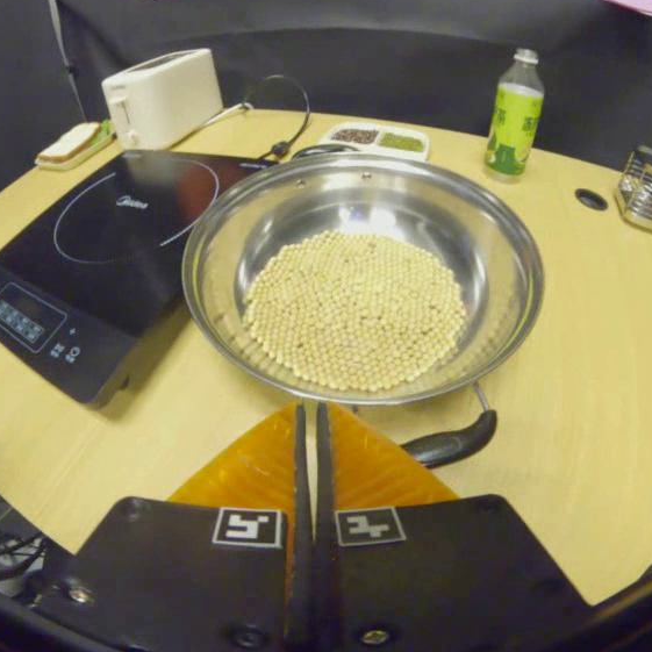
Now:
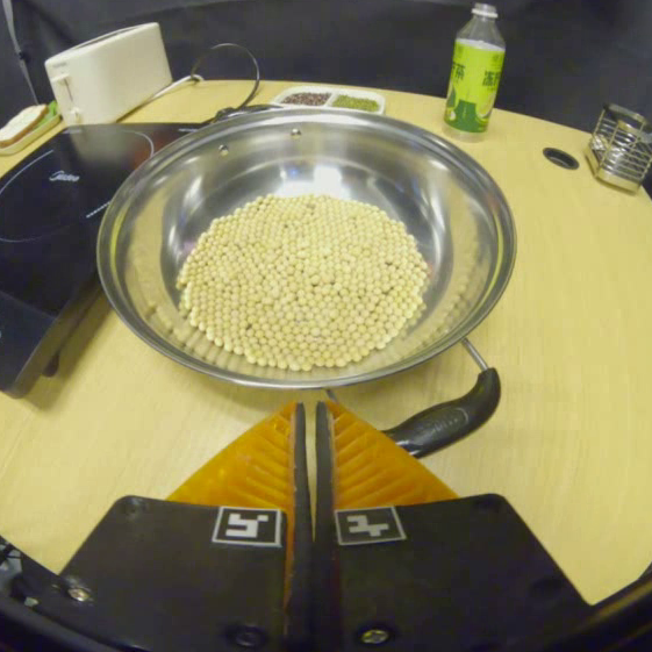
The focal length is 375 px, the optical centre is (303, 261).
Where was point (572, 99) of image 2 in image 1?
[604, 137]
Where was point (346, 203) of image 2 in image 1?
[404, 247]
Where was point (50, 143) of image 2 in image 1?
[111, 165]
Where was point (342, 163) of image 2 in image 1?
[397, 208]
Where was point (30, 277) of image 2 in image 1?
[107, 298]
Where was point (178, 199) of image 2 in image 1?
[256, 231]
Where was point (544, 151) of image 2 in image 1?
[576, 192]
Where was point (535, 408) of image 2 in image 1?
[551, 428]
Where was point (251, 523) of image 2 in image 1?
on the gripper
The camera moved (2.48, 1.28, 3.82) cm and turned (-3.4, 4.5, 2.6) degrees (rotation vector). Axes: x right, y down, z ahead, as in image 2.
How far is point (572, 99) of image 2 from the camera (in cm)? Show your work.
In image 1: (604, 137)
Lens distortion: too large to triangulate
Depth ≈ 56.1 cm
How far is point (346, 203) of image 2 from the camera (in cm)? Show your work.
In image 1: (404, 247)
Lens distortion: too large to triangulate
Depth ≈ 32.2 cm
